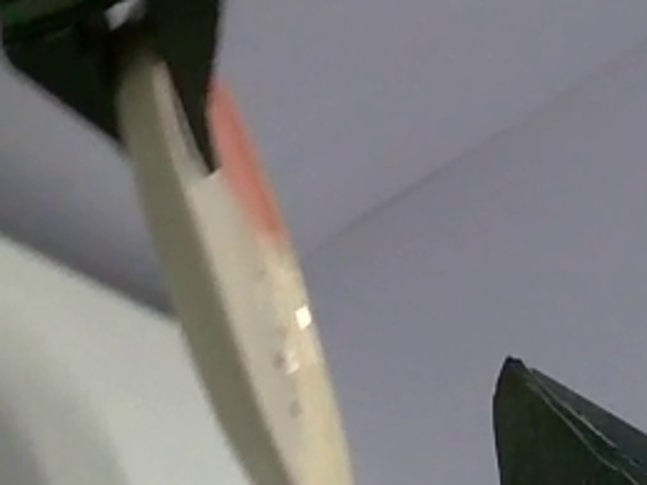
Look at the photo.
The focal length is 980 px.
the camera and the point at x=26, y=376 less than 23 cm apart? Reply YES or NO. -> NO.
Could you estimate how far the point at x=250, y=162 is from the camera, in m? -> 0.441 m.
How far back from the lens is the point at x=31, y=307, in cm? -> 56.6 cm.
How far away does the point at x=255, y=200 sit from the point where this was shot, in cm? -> 43.2 cm.
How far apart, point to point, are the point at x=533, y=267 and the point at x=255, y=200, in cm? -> 34.4 cm.
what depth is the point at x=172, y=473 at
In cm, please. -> 60.5 cm.
